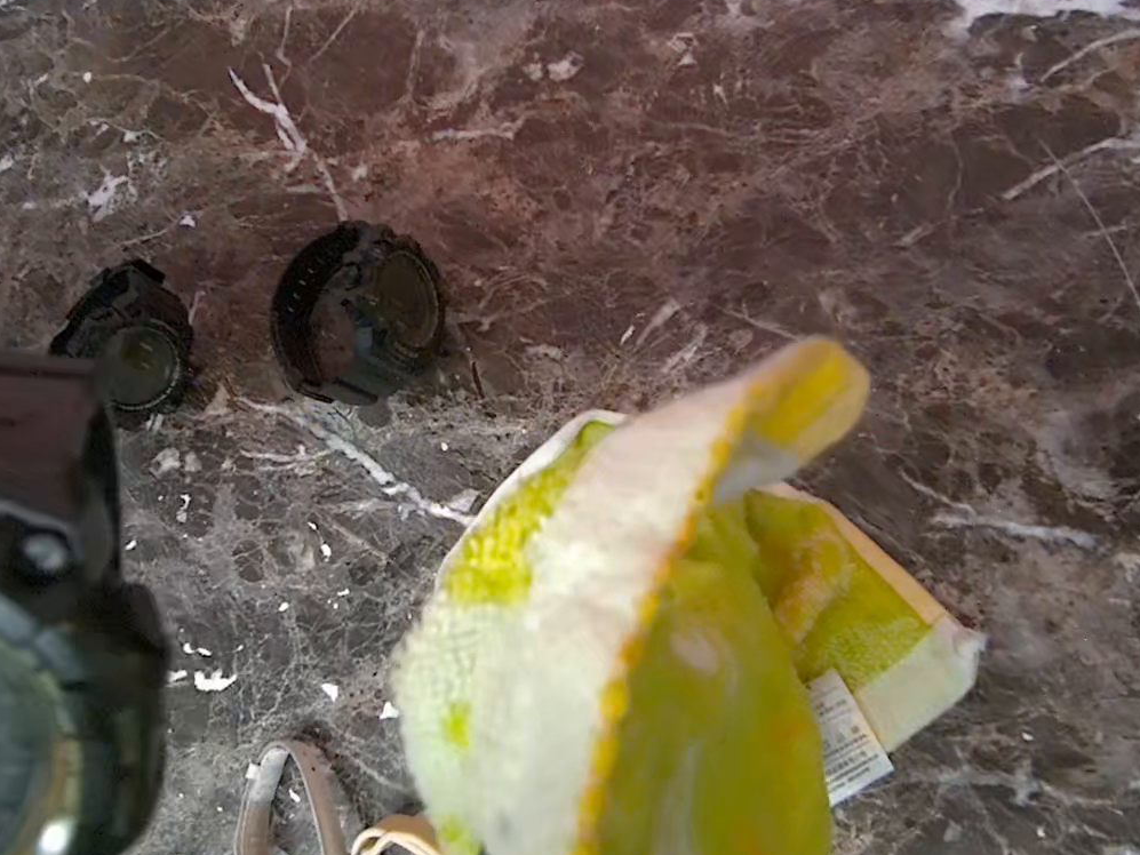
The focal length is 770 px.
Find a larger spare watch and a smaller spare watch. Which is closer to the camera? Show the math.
Larger spare watch: at (360, 313), depth ~ 30.2 cm
Smaller spare watch: at (125, 342), depth ~ 34.6 cm
Compare the depths: 30.2 < 34.6
Closer: larger spare watch
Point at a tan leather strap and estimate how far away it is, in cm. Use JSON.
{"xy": [293, 845], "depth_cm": 30.4}
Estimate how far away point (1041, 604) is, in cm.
25.2
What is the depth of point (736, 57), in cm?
33.5
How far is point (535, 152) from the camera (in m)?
0.353
